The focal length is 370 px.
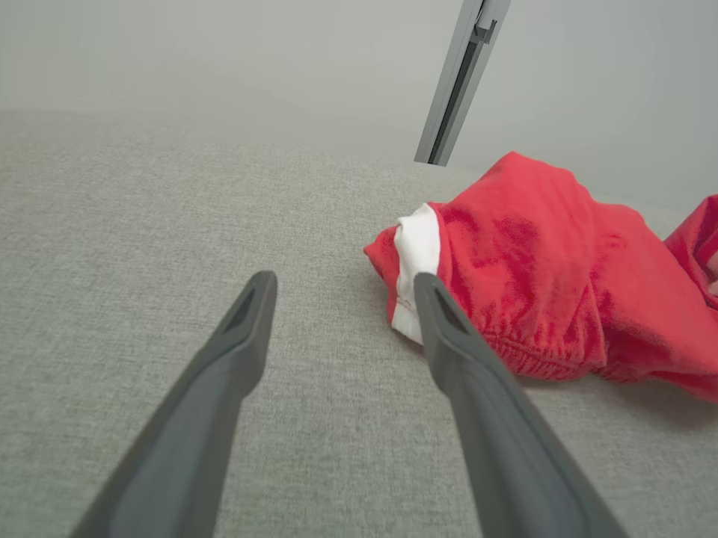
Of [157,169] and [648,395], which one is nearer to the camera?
[648,395]

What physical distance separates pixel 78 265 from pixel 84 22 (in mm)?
590

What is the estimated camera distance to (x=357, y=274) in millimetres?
220

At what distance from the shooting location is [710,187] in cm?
77.1

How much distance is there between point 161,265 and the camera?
0.651 feet

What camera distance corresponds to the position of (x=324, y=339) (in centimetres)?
18.1

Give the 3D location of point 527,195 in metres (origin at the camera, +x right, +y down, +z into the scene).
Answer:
(0.081, -0.035, 0.173)

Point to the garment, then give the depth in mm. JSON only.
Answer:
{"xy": [583, 284], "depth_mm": 161}

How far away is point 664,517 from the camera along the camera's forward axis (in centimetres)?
14.8

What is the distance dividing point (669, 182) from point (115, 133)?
3.277 feet

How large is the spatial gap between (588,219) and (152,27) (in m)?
0.673

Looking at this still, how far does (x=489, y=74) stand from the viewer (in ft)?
2.064

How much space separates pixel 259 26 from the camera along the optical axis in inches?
21.92

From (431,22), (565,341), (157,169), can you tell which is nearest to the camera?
(565,341)

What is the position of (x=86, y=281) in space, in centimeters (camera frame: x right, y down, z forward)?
(-13.8, 0.6, 18.2)

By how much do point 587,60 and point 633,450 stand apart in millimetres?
690

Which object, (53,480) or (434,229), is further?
(434,229)

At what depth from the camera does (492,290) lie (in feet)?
0.527
